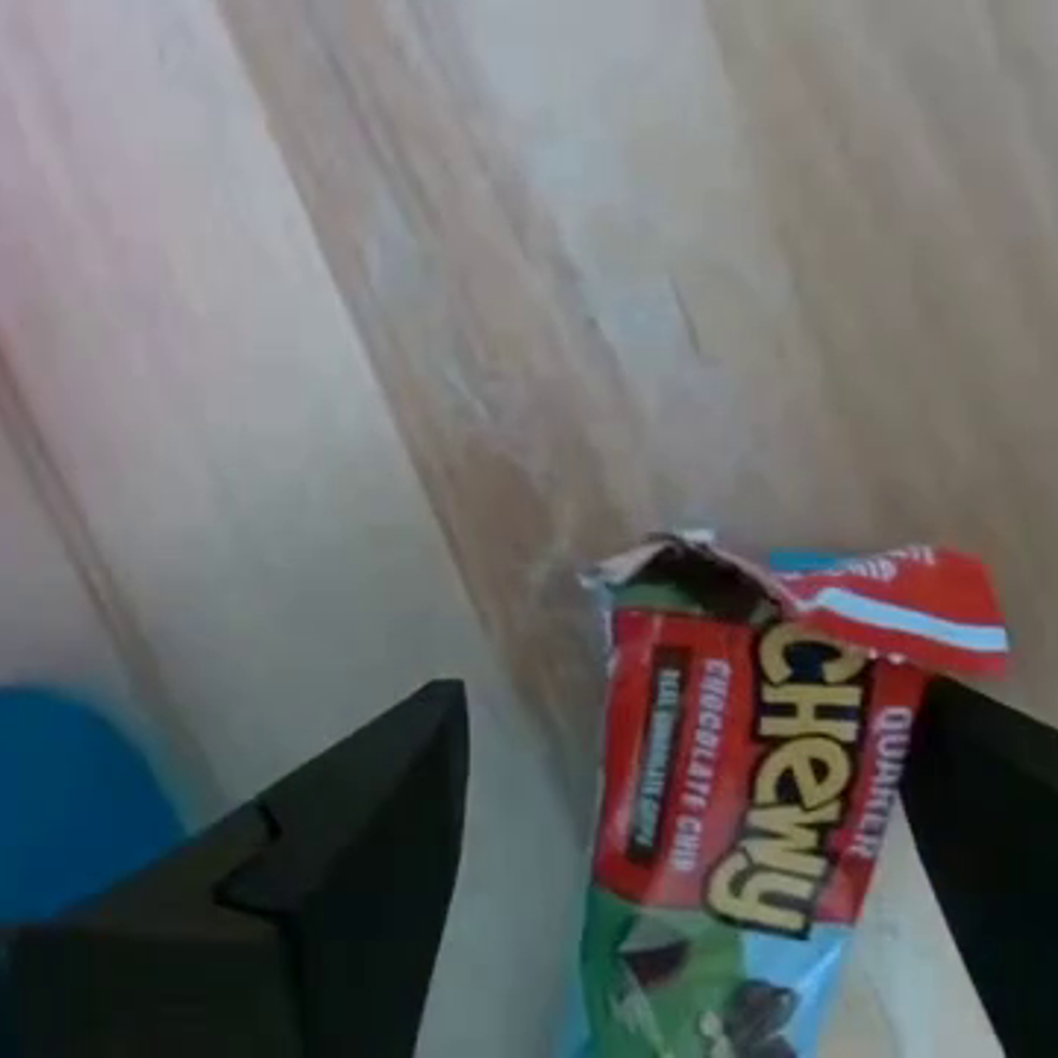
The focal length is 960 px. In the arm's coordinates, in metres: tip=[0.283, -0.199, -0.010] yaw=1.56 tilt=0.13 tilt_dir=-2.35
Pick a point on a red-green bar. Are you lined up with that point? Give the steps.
Red-green bar: pixel (745, 824)
Where the gripper would land: (677, 704)
Error right in the picture ≈ 0.006 m
Error up in the picture ≈ 0.000 m
Picture right, in the arm's axes = (cos(yaw), sin(yaw)) = (cos(1.56), sin(1.56)) = (0.011, 1.000)
Picture up, in the arm's axes = (-sin(yaw), cos(yaw)) = (-1.000, 0.011)
Move = error right × picture right + error up × picture up = 0.006 × (0.011, 1.000) + 0.000 × (-1.000, 0.011) = (0.000, 0.006) m
New position = tip + move = (0.283, -0.199) + (0.000, 0.006) = (0.283, -0.193) m
Length of the move = √(0.000² + 0.006²) = 0.006 m
Lined up (within 0.02 m)? 0.006 < 0.02, so yes
